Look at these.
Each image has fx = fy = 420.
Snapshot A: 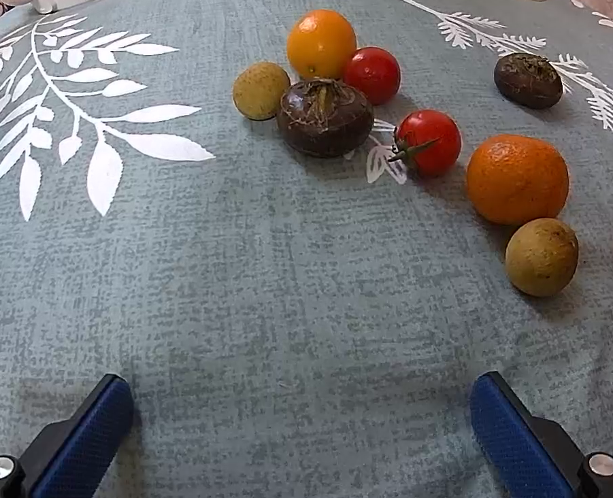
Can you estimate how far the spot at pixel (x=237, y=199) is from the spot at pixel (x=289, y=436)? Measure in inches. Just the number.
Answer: 3.6
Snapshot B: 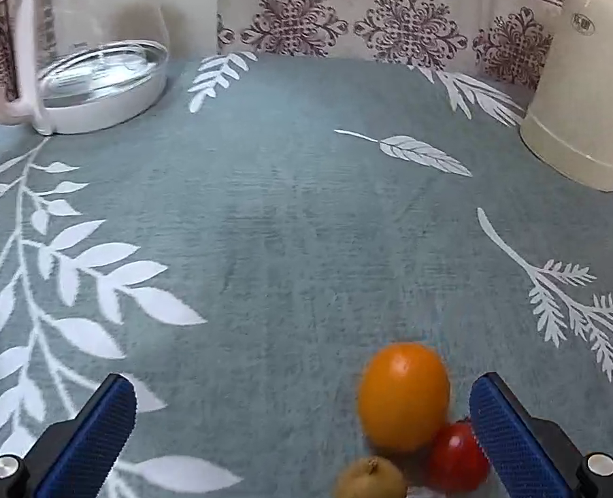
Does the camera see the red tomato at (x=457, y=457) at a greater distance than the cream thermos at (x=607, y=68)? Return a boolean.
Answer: false
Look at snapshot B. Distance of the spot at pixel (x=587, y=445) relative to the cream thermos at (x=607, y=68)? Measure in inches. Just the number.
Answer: 11.6
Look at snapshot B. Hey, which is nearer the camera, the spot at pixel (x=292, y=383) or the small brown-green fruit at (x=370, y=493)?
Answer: small brown-green fruit at (x=370, y=493)
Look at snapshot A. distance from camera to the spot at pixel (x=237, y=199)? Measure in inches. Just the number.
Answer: 6.2
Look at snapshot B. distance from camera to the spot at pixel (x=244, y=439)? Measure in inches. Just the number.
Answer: 6.2
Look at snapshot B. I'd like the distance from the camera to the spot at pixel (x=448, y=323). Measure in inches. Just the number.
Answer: 8.1
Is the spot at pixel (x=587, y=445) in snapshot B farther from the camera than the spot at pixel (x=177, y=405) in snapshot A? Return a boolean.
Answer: true
